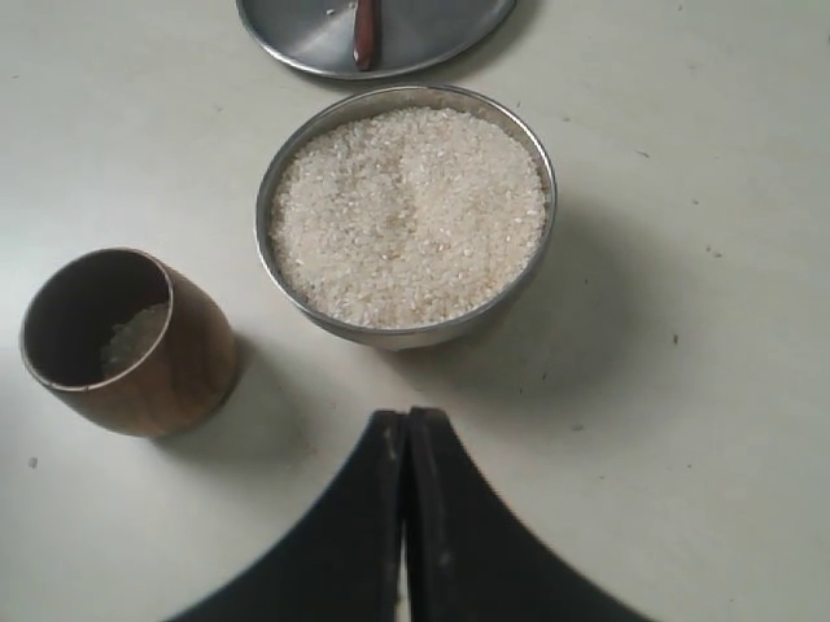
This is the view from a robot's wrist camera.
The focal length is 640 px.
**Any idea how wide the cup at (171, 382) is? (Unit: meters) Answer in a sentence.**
Side to side, the width of the cup at (171, 382) is about 0.09m.

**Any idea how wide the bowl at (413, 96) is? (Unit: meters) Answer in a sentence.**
Side to side, the width of the bowl at (413, 96) is about 0.13m.

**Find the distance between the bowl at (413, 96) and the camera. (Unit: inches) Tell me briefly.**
The camera is separated from the bowl at (413, 96) by 13in.

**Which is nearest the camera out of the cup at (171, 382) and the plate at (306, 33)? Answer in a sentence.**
For the cup at (171, 382) versus the plate at (306, 33), closer to the camera is the cup.

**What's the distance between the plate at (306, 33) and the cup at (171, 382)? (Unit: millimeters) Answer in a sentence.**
The distance of the plate at (306, 33) from the cup at (171, 382) is about 269mm.

